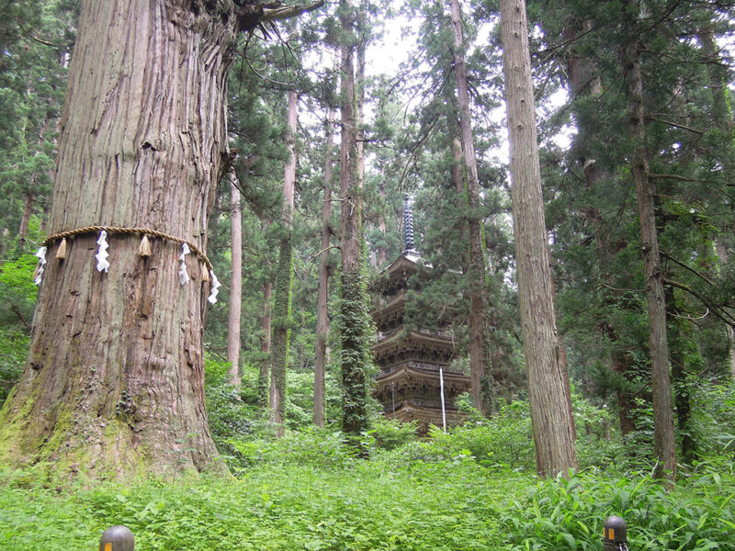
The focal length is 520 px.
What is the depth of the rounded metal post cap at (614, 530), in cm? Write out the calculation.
Opposite edges: (615, 515), (615, 542)
Physical span: about 14.5 cm
Span in pixels = 542 - 515 = 27 px
Depth = focal length * physical span / span in pixels = 520 * 14.5 / 27 = 279.3 cm
